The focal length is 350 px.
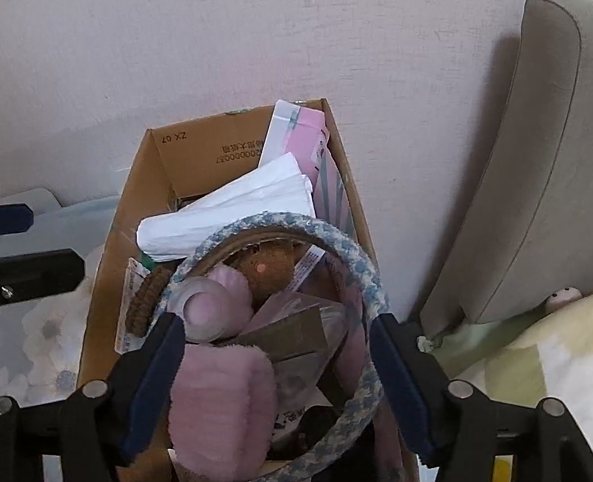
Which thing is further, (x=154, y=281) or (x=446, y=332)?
(x=446, y=332)

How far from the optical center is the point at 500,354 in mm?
380

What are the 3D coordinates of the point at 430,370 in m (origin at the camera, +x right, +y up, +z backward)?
(0.036, -0.034, -0.083)

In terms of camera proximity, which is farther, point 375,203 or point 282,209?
point 375,203

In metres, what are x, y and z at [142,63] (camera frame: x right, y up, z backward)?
(-0.147, 0.172, -0.281)

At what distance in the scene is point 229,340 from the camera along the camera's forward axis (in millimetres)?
221

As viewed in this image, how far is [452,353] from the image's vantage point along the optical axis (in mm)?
497

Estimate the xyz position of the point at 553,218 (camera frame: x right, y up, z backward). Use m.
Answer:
(0.293, 0.021, -0.314)

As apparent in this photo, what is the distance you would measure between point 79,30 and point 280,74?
0.683 feet

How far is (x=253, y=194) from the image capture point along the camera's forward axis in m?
0.266

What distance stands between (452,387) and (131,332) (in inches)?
7.61

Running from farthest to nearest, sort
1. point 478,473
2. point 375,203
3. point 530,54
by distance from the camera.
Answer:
point 375,203 → point 530,54 → point 478,473

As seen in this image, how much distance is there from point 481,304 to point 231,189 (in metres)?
0.369

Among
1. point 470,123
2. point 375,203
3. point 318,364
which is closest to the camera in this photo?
point 318,364

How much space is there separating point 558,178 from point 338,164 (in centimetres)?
24.0

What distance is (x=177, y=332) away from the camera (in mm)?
108

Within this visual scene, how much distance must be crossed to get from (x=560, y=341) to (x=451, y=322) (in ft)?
0.644

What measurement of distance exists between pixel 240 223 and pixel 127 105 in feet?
0.711

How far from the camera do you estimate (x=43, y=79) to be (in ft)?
0.873

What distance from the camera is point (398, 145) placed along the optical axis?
1.275ft

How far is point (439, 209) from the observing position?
47.4 centimetres

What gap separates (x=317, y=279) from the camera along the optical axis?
272mm
